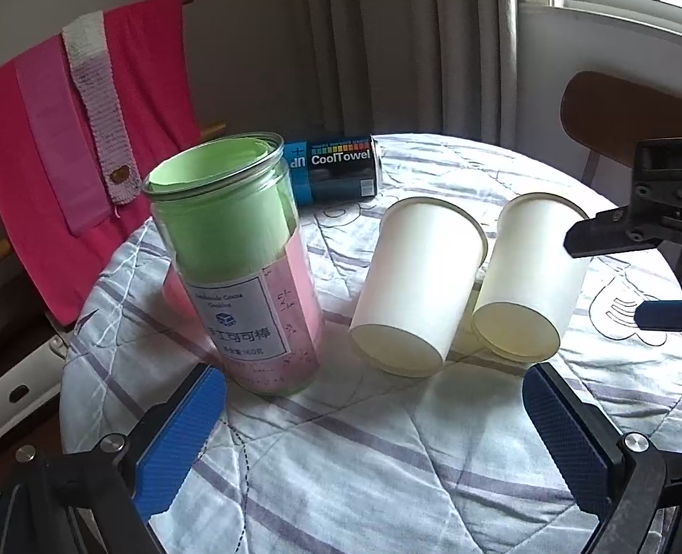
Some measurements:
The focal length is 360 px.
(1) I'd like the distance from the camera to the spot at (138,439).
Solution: 7.3 centimetres.
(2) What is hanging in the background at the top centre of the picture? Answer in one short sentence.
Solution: It is a grey curtain.
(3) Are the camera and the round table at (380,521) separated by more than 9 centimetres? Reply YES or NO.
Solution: YES.
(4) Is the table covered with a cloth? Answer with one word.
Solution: Yes
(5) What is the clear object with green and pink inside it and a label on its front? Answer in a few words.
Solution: A tall clear jar
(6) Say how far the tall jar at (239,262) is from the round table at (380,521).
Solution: 13.0 centimetres.
